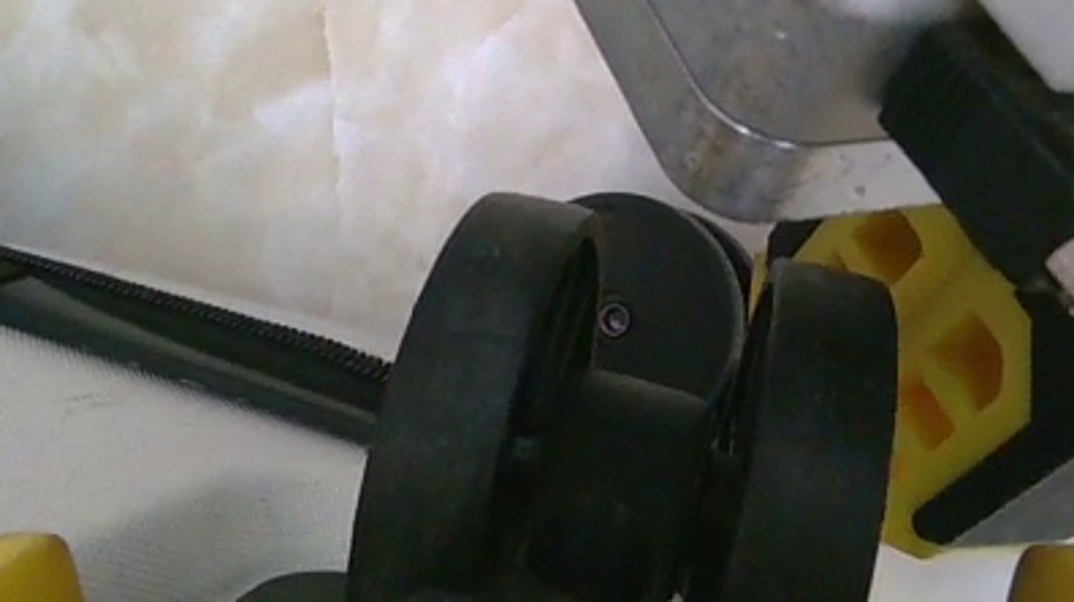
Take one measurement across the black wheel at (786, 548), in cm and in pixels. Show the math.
Actual size: about 1.3 cm
Opposite edges: (714, 533), (870, 567)
Apparent size = sqrt((870 - 714)^2 + (567 - 533)^2) = 160 px
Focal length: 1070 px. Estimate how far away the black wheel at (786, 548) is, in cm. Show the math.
Distance from the camera = focal length * actual size / apparent size = 1070 * 1.3 / 160 = 8.7 cm
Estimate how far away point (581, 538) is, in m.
0.099
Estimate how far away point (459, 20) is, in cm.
29.3
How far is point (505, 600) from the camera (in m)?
0.093
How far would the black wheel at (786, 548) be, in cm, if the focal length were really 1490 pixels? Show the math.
Distance from the camera = focal length * actual size / apparent size = 1490 * 1.3 / 160 = 12.1 cm
